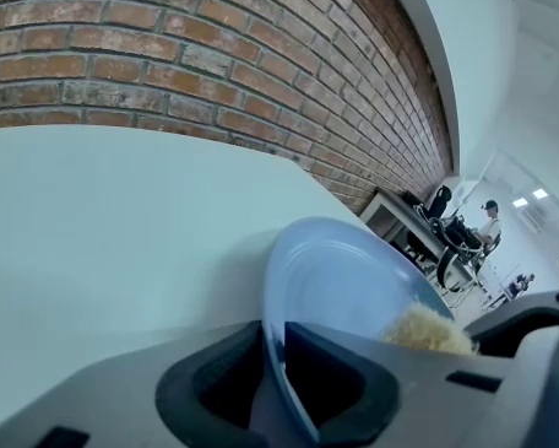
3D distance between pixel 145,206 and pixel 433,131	66.1 inches
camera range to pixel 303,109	21.3 inches
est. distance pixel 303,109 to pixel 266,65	7.2 inches
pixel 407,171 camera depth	49.0 inches
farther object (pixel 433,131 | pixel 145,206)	pixel 433,131
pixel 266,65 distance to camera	15.8 inches
